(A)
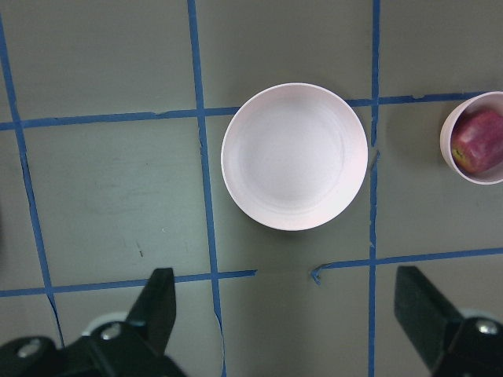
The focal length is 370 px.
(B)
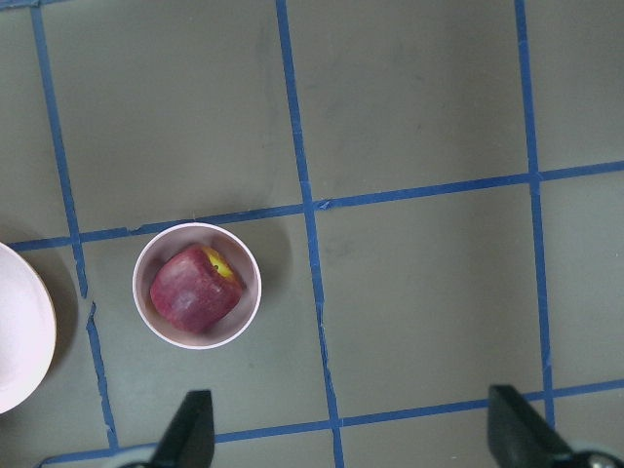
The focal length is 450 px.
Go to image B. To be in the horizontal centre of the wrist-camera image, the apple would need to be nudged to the right.
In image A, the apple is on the right.
